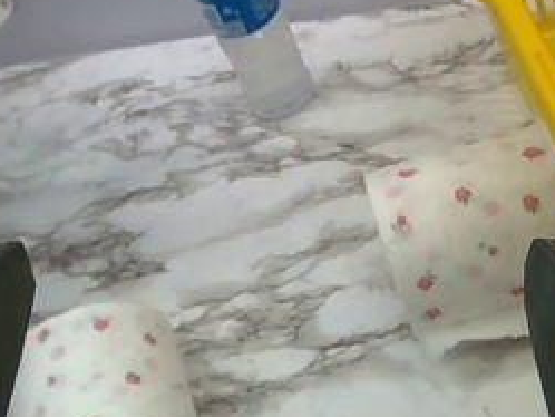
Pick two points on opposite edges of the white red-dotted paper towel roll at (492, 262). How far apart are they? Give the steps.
Physical size ≈ 11.5 cm
Endpoints: (459, 148), (514, 334)
Size in pixels = sqrt((514 - 459)^2 + (334 - 148)^2) = 194 px
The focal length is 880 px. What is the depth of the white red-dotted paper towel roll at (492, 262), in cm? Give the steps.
Distance = focal length * physical size / size in pixels = 880 * 11.5 / 194 = 52.2 cm
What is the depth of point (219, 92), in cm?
85.8
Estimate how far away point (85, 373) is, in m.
0.500
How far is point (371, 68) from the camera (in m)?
0.810
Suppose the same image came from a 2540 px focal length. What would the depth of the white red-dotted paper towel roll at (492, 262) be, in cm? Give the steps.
Distance = focal length * physical size / size in pixels = 2540 * 11.5 / 194 = 150.6 cm
